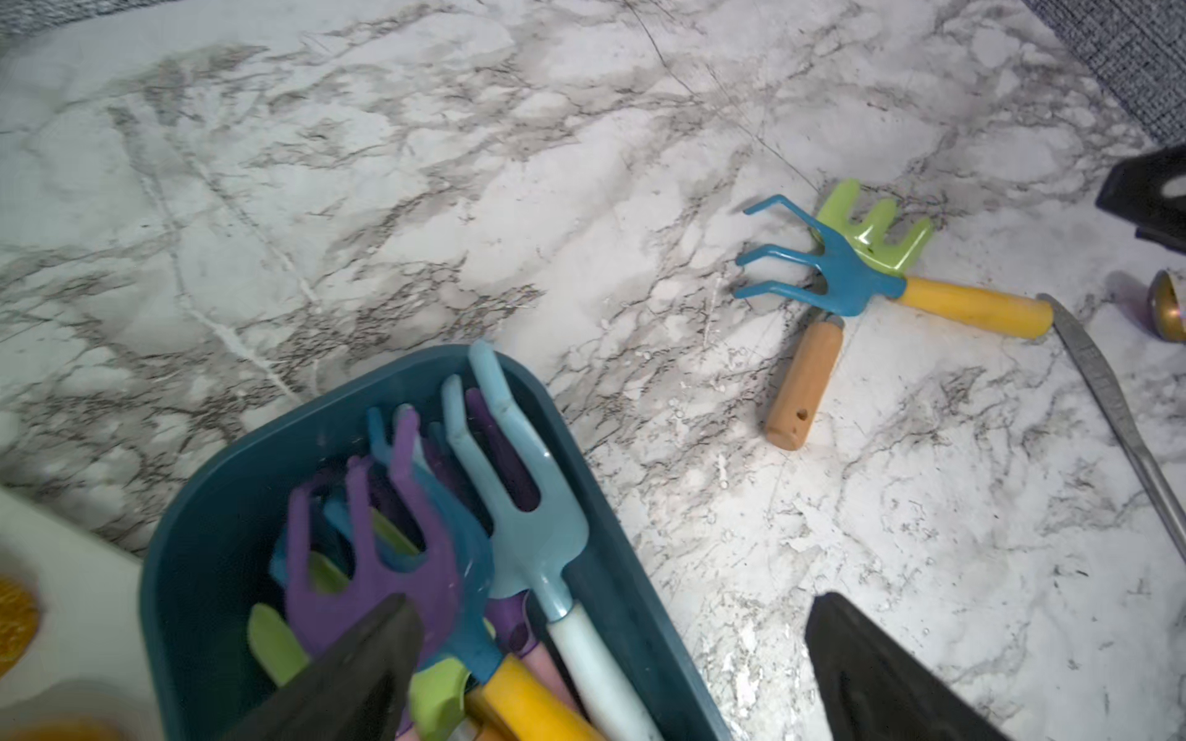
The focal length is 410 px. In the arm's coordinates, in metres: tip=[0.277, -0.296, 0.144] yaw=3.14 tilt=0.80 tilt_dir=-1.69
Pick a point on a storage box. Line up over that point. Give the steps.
Storage box: pixel (212, 564)
Where the gripper would land: (580, 569)
Error right in the image ≈ -0.150 m
Error up in the image ≈ 0.005 m
Image right, in the arm's axes = (cos(yaw), sin(yaw)) = (cos(3.14), sin(3.14)) = (-1.000, 0.002)
Image up, in the arm's axes = (-sin(yaw), cos(yaw)) = (-0.002, -1.000)
Move = error right × image right + error up × image up = -0.150 × (-1.000, 0.002) + 0.005 × (-0.002, -1.000) = (0.150, -0.005) m
Target = tip + move = (0.277, -0.296) + (0.150, -0.005) = (0.427, -0.301) m
Length of the move = √(0.150² + (-0.005)²) = 0.150 m
Lined up before moving (within 0.02 m)? 0.150 ≥ 0.02, so no
